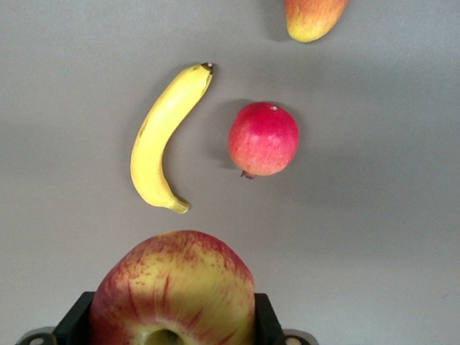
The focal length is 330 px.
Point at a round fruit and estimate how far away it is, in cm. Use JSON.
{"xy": [263, 135], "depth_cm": 33.7}
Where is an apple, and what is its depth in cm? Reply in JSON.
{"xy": [172, 310], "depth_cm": 11.8}
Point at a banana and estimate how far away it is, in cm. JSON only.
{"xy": [185, 90], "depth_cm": 35.4}
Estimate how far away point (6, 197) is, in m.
0.464
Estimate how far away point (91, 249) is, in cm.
49.8
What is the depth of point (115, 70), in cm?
38.1
